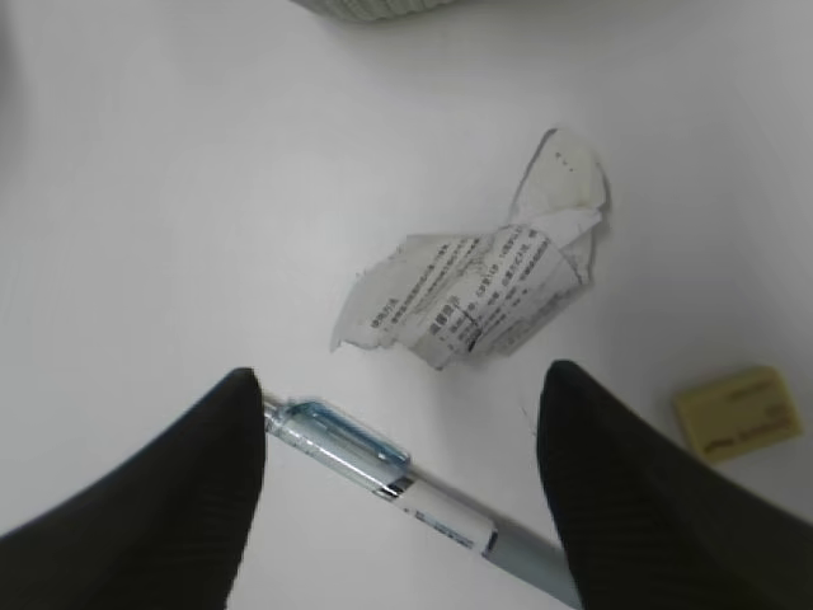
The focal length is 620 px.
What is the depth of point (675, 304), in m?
0.202
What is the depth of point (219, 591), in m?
0.097
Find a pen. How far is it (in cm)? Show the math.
Location: (382, 477)
Endpoints: (413, 518), (436, 478)
Apparent size = sqrt((436 - 413)**2 + (518 - 478)**2) = 46 px
True size ~ 1.5 cm
Depth = focal length * true size / apparent size = 620 * 1.5 / 46 = 20.2 cm
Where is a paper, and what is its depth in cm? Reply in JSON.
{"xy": [477, 292], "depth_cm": 17.0}
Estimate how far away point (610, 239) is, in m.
0.204
